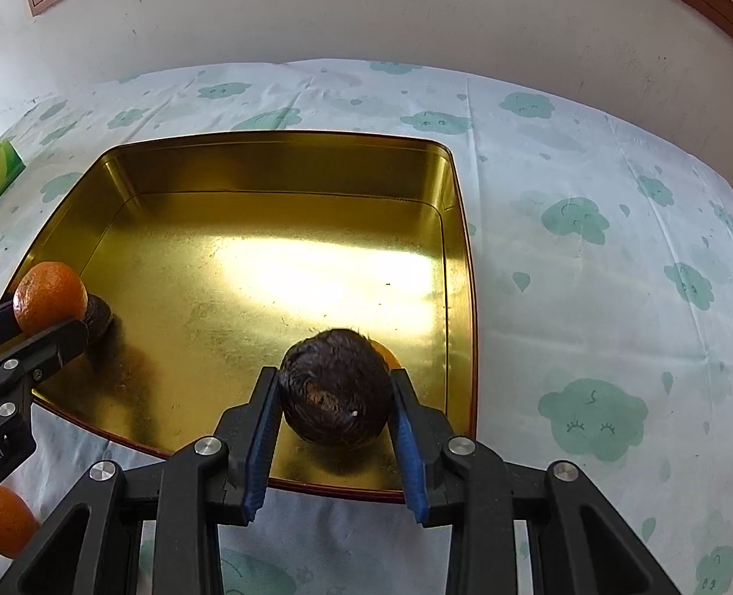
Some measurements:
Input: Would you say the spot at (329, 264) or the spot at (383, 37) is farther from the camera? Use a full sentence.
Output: As for the spot at (329, 264) and the spot at (383, 37), the farther away is the spot at (383, 37).
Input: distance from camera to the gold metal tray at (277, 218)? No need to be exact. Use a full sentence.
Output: The picture puts the gold metal tray at (277, 218) at a depth of 22 centimetres.
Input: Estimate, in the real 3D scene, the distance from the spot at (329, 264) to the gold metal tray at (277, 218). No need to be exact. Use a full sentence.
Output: The direct distance between the spot at (329, 264) and the gold metal tray at (277, 218) works out to 5 centimetres.
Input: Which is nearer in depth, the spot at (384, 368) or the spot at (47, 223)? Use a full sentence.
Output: Comparing the spot at (384, 368) and the spot at (47, 223), the smaller distance from the camera belongs to the spot at (384, 368).
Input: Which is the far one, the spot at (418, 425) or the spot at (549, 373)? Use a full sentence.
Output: Between the spot at (418, 425) and the spot at (549, 373), the more distant from the lens is the spot at (549, 373).
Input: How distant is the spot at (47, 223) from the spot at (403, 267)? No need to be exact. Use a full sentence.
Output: The real-world distance between the spot at (403, 267) and the spot at (47, 223) is approximately 22 centimetres.
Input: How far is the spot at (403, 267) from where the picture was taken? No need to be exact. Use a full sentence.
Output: In this image, the depth of the spot at (403, 267) is roughly 20 centimetres.
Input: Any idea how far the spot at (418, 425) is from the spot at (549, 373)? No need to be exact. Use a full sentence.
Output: The actual distance between the spot at (418, 425) and the spot at (549, 373) is close to 11 centimetres.
